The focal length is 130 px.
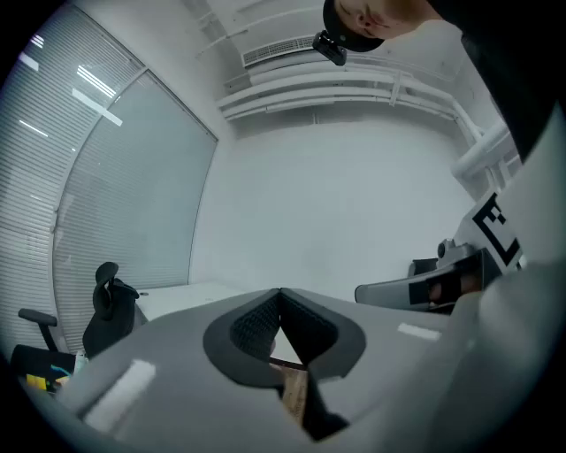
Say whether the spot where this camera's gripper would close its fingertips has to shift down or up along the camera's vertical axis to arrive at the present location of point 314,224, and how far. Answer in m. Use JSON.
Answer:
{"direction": "up", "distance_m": 0.068}

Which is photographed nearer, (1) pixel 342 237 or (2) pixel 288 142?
(1) pixel 342 237

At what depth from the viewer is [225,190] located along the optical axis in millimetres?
1503

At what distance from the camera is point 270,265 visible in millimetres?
1203

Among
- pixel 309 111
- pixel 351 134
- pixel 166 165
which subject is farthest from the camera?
pixel 309 111

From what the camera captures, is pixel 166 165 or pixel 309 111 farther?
pixel 309 111

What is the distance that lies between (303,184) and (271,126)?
3.398 feet

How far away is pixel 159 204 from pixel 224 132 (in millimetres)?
1203

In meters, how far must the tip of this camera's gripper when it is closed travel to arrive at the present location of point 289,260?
1.09

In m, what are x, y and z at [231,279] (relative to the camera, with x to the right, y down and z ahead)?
(-0.532, 0.552, 1.277)

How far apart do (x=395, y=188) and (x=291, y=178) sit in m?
1.04

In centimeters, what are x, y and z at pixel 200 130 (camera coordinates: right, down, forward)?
(-86.8, -100.8, 109.7)

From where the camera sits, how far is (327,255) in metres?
1.09

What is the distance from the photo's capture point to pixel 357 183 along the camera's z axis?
1138 mm

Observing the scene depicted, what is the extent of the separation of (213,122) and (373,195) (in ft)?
6.22

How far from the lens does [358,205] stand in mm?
1103

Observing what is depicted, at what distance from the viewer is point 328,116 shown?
1.36 meters

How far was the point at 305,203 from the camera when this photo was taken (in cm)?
122.9

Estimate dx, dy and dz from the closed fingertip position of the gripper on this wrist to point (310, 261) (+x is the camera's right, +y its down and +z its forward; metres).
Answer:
(0.236, 0.256, 1.011)

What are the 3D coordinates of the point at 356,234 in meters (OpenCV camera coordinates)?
(0.640, 0.071, 1.065)

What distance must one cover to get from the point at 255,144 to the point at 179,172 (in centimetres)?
98.0

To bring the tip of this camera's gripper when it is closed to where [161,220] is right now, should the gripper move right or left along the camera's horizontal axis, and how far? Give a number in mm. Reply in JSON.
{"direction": "left", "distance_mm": 991}

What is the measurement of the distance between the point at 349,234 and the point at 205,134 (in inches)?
70.37

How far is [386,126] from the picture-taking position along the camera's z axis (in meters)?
1.15

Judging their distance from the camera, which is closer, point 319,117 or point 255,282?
point 255,282

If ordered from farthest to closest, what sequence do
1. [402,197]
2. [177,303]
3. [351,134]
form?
[351,134]
[402,197]
[177,303]

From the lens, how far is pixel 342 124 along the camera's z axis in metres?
1.29
